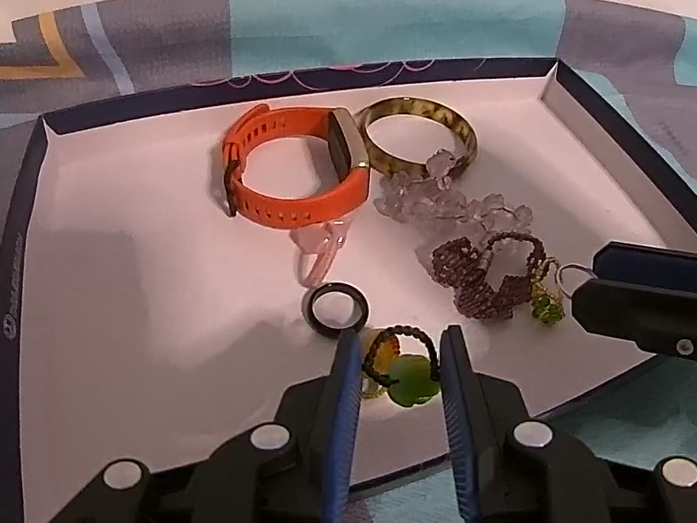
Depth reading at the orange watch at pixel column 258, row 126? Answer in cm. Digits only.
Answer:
22.1
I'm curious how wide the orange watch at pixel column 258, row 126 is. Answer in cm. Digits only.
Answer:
6.0
